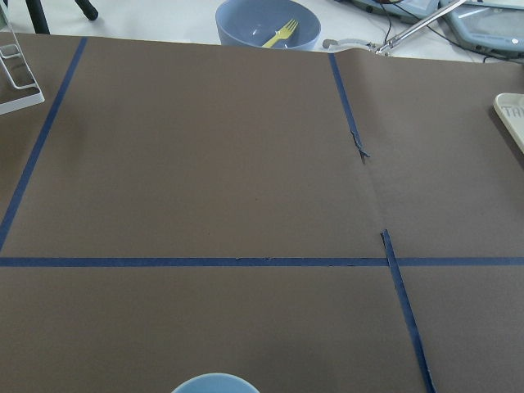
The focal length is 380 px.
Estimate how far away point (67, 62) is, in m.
0.555
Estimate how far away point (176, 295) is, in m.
0.362
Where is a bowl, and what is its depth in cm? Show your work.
Pixel: (246, 22)
Edges: (215, 19), (320, 26)
Apparent span = √((320 − 215)² + (26 − 19)²) = 105 px
Actual span ≈ 19.7 cm
Distance from the camera = focal length × actual span / apparent span = 380 × 19.7 / 105 = 71.3 cm
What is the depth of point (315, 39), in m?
0.675
